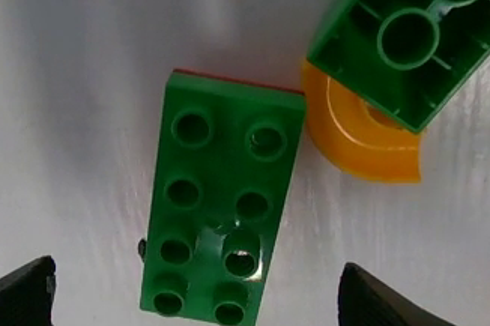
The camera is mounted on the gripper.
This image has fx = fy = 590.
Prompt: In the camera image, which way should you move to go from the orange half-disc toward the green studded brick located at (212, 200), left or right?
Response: left

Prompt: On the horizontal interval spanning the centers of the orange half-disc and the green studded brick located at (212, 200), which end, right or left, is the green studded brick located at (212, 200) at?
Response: left

